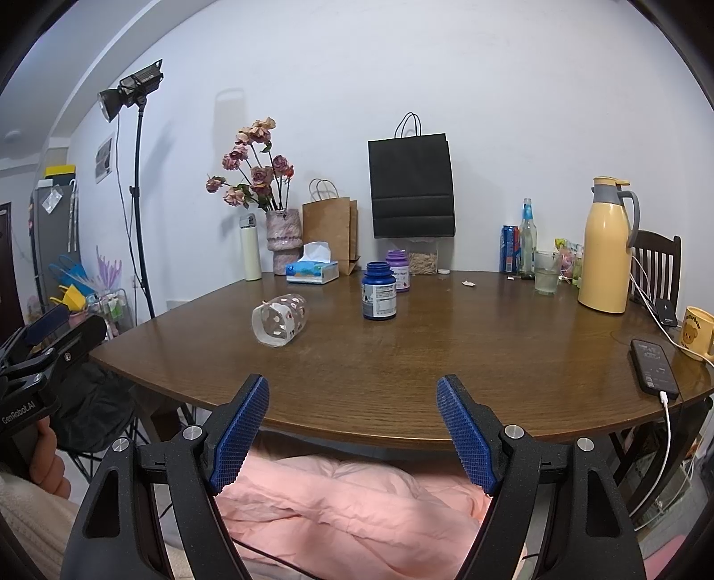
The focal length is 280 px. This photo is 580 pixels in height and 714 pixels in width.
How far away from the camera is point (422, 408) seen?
0.254m

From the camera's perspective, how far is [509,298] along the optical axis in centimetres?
58.0

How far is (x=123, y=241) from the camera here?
1.372 m

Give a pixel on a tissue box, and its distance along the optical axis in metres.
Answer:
(311, 271), 0.794 metres

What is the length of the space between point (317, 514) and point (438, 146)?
0.885 metres

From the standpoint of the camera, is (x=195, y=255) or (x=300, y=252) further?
(x=195, y=255)

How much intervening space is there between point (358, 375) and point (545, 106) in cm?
114.0

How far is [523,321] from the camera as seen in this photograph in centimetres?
44.0

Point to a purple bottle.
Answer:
(398, 270)

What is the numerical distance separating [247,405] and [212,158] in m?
1.346

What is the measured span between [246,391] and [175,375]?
32.0cm

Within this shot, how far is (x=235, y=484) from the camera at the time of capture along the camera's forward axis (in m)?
0.221

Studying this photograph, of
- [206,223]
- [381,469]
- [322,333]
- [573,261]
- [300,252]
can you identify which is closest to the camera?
[381,469]

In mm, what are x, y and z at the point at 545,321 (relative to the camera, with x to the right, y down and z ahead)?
(369, 35, 429)

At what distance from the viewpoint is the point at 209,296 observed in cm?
75.2

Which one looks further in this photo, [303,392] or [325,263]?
[325,263]

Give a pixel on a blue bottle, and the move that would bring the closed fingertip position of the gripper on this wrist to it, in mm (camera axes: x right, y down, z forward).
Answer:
(378, 291), offset (44, -56, 346)

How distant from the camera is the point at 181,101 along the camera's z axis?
98.2 cm

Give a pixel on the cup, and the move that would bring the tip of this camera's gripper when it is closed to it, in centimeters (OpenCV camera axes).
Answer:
(279,320), offset (-11.0, -1.0, 27.1)

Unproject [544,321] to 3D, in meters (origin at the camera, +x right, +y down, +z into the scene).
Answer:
(0.365, 0.036, 0.429)

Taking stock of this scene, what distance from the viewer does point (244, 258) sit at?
3.005 ft
